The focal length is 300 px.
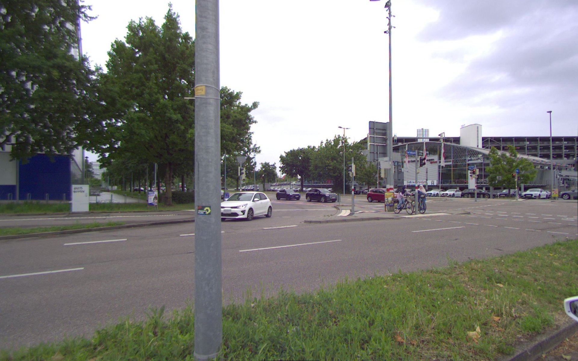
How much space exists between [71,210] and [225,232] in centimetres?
1163

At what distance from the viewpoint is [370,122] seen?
21.8 m

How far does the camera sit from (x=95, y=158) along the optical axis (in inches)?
862

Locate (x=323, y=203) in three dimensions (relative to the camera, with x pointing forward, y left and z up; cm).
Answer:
(2769, -301, -190)

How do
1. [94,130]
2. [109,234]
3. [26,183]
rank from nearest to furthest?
[109,234] < [94,130] < [26,183]

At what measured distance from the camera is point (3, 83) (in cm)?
1629

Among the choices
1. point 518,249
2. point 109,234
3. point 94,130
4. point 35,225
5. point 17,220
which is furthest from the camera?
point 94,130

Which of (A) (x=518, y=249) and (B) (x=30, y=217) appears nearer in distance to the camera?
(A) (x=518, y=249)

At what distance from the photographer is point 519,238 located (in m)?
8.29

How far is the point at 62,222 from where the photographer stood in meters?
11.4

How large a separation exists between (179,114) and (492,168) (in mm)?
39894

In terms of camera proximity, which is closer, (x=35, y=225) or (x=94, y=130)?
(x=35, y=225)

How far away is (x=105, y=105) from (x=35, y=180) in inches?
541

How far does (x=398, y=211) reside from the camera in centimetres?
1753

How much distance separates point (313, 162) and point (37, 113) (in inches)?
2013

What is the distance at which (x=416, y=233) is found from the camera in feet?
29.7

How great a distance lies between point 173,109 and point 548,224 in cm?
2236

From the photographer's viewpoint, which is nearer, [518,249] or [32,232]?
[518,249]

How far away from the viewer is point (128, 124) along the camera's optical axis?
20.7 m

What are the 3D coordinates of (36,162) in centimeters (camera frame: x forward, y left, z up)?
(3030, 2606, 195)

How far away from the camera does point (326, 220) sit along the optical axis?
1265 cm

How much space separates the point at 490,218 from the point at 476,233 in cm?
596

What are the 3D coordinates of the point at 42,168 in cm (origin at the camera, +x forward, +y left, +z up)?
(3059, 2569, 144)
